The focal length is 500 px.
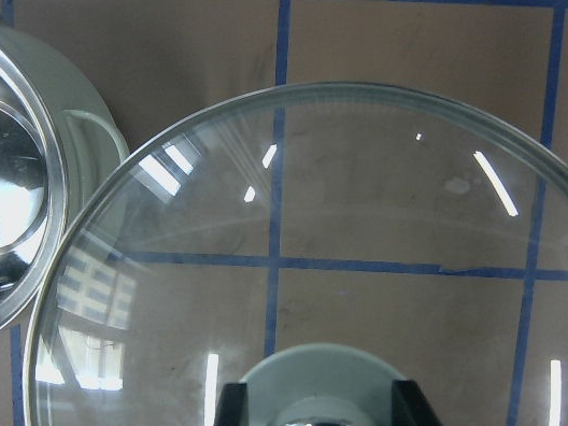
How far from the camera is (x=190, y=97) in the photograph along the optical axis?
440mm

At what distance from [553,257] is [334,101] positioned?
1.041 feet

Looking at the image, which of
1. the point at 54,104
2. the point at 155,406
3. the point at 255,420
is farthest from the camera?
the point at 54,104

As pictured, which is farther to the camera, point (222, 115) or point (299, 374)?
point (222, 115)

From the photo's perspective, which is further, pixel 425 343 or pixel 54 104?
pixel 425 343

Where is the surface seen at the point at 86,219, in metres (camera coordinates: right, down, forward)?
(-0.077, 0.003, 0.195)

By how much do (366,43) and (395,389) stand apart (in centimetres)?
34.9

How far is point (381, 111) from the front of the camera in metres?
0.199

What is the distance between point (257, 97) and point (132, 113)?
0.286m

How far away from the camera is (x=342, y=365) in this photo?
15.0cm

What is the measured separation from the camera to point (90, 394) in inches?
8.42

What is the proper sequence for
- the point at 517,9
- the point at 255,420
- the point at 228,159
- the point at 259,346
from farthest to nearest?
the point at 517,9 → the point at 259,346 → the point at 228,159 → the point at 255,420

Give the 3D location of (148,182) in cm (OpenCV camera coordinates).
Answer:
(-5.5, -1.2, 20.3)

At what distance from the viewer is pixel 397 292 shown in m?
0.443

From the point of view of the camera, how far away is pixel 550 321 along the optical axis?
0.444m

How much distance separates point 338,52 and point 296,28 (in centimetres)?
4.1

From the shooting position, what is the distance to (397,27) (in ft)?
1.407

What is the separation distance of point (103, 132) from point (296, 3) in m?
0.198

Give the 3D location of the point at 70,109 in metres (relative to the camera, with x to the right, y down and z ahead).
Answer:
(-0.143, -0.069, 0.334)

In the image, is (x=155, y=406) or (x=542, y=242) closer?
(x=155, y=406)

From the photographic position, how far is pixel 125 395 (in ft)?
0.753

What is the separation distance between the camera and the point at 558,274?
428 millimetres

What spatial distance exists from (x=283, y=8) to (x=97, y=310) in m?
0.315
